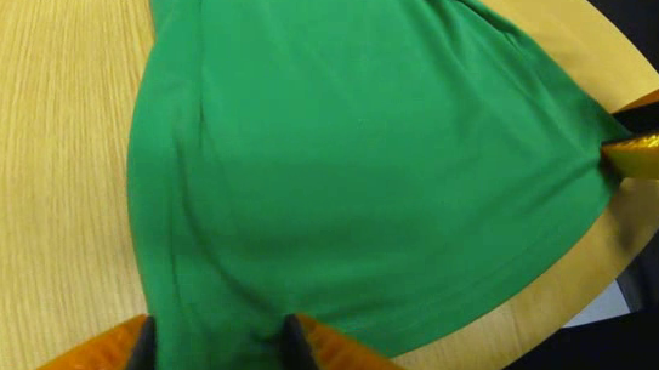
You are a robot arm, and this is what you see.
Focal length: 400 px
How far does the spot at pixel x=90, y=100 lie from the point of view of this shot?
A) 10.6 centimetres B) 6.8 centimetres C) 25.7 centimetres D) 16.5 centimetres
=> D
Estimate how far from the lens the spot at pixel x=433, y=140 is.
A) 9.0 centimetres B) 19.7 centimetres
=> B
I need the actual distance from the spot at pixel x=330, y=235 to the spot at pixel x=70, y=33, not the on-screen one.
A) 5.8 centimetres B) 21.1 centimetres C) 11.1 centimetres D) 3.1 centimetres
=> B
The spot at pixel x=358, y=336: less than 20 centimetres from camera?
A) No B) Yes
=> B
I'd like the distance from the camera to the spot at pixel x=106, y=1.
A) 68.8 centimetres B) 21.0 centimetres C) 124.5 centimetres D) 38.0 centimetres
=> B
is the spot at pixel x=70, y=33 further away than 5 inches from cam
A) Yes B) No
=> A
